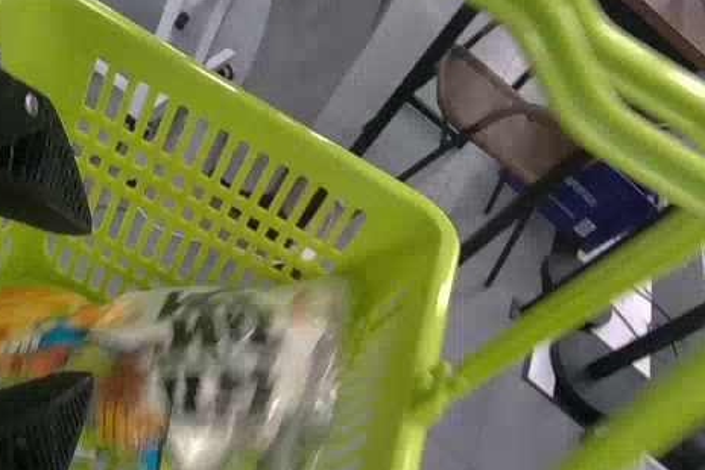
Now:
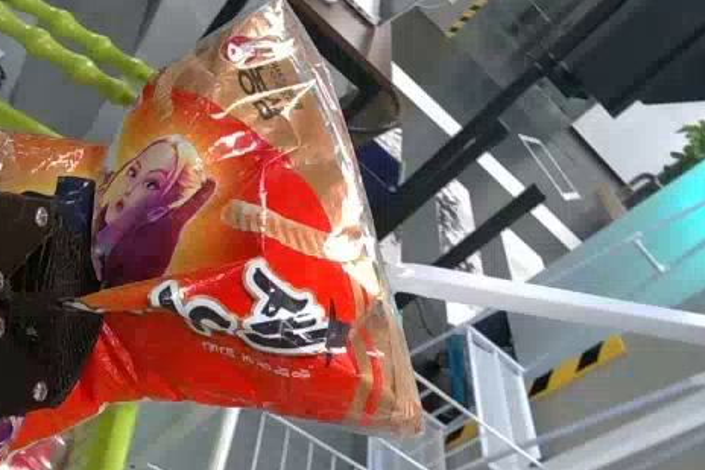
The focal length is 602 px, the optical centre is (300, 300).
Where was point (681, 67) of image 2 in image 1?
out of view
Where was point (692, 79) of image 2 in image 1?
out of view
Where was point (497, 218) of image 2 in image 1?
out of view
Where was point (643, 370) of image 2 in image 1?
out of view
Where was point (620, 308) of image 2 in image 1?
out of view
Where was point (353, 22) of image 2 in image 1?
out of view
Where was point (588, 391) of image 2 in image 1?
out of view
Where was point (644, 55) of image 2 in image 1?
out of view
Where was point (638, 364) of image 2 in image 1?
out of view
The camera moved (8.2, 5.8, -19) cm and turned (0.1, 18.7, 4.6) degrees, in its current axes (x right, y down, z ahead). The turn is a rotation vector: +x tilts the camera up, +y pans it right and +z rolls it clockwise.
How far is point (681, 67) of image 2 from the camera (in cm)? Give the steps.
Same point in image 1: out of view, so can't triangulate
Estimated depth ≈ 150.9 cm
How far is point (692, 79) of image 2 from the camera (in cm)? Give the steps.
Same point in image 1: out of view, so can't triangulate
Estimated depth ≈ 152.6 cm
